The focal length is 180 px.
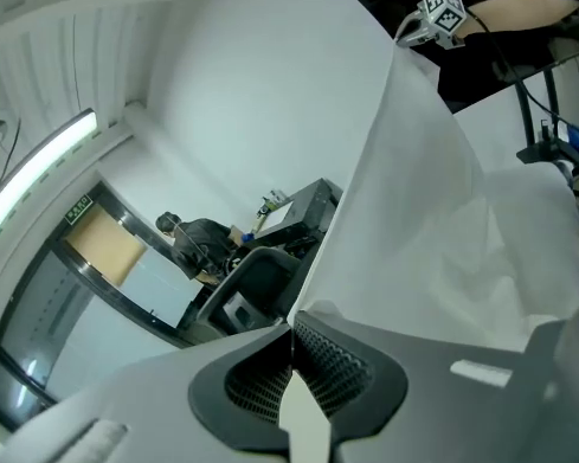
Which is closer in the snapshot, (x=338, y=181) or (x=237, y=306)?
(x=237, y=306)

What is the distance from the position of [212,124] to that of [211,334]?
2.480 m

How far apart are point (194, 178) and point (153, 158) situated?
2.217 ft

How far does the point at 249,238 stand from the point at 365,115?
145.5 cm

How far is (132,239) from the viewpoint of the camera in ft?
5.605

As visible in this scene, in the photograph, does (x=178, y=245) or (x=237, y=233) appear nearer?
(x=178, y=245)

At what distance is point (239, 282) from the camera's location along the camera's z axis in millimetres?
429

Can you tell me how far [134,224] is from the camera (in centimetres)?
175.5

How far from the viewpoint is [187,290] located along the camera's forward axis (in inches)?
79.74

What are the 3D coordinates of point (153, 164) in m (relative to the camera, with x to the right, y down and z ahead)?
(-1.622, -0.800, 1.747)

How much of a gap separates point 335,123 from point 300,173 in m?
0.525

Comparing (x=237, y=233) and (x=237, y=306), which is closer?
(x=237, y=306)

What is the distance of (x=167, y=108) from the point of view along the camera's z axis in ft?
4.595

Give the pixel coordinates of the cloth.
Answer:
(430, 216)

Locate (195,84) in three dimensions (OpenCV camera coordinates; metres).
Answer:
(-0.791, -1.239, 1.144)

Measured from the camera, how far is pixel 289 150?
137.1 cm

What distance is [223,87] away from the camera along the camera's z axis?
111.5 centimetres

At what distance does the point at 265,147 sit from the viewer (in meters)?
1.422
